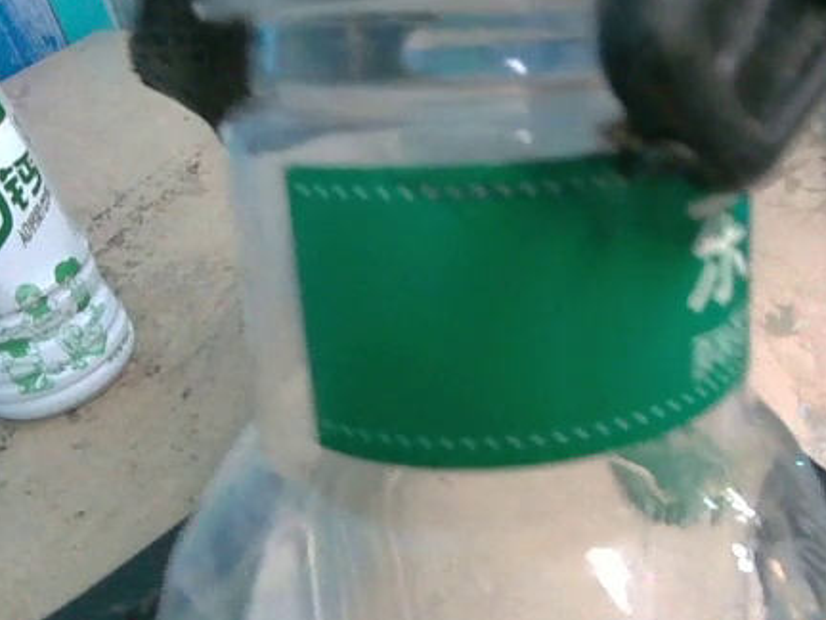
Prompt: In order to align with the white bottle at column 8, row 287, should the arm translate left or right?
Response: Left

Prompt: How much more must the gripper move forward for its fingers to be level with the white bottle at column 8, row 287, in cm?
Response: 16.8 cm

